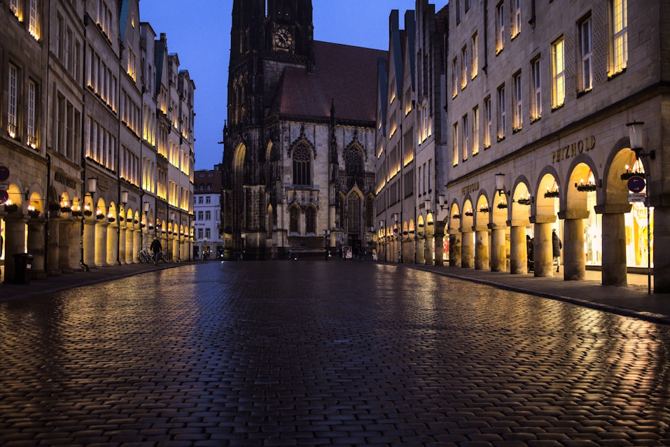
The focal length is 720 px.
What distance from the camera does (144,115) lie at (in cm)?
5365

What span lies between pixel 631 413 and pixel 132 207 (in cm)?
4520

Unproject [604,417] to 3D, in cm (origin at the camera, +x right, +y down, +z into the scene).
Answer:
(201, 145, 538)

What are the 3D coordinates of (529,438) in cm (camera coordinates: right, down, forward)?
(129, 143, 479)

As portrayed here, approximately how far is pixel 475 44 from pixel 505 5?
18.4 feet

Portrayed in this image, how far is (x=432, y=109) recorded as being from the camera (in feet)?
146

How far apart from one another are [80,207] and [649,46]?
22.8 metres

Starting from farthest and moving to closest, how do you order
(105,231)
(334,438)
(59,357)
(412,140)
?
(412,140) > (105,231) > (59,357) > (334,438)

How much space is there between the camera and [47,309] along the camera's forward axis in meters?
14.3

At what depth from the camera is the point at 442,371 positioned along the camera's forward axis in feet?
23.8

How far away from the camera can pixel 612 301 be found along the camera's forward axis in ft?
48.4

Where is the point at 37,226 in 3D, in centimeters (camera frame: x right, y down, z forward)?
(-1046, 12, 2534)

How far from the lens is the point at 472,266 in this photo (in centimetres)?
3768

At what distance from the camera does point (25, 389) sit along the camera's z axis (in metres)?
6.38

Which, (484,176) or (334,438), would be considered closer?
(334,438)

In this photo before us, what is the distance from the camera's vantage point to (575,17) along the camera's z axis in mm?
22483

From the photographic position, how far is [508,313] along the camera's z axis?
13.4m

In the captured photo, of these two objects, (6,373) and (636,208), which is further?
(636,208)

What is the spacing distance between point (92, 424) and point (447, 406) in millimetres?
2696

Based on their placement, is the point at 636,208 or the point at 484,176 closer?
the point at 636,208

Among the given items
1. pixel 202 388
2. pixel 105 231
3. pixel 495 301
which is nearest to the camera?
pixel 202 388

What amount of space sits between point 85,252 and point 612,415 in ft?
112

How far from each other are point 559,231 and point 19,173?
76.9 feet
